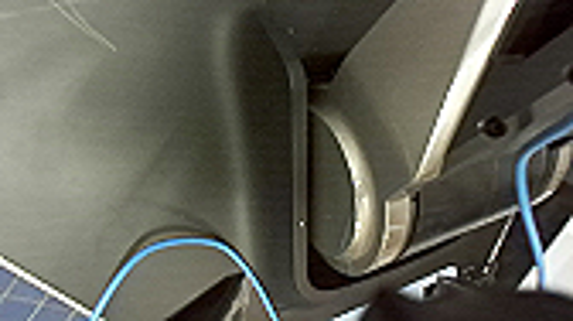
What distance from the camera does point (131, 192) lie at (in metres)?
0.188

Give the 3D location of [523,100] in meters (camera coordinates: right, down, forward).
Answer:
(0.091, -0.026, 0.114)

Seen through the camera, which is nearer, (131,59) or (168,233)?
(131,59)

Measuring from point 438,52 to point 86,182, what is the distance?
193mm

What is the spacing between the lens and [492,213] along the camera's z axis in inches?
7.86

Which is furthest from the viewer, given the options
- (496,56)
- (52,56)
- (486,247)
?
(486,247)

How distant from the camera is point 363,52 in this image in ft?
0.501

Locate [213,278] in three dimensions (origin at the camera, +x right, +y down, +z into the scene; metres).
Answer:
(-0.051, 0.081, 0.226)

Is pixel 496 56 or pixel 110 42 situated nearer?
pixel 496 56

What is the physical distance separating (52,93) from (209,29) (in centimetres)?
9.4

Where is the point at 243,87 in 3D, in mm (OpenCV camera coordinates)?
(-25, -52, 195)

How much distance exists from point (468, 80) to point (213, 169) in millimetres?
153

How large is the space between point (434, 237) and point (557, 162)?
0.119 metres

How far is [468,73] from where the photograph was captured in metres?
0.119

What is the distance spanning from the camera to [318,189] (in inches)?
7.82

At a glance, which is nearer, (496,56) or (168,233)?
(496,56)

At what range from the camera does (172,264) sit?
0.208 m

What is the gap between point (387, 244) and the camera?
0.555 feet

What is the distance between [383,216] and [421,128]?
0.171 ft

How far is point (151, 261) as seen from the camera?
20.1 cm

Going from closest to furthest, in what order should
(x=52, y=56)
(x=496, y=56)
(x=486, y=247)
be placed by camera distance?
(x=496, y=56) → (x=52, y=56) → (x=486, y=247)

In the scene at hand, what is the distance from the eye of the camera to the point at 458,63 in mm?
119

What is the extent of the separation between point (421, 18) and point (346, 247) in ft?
0.412
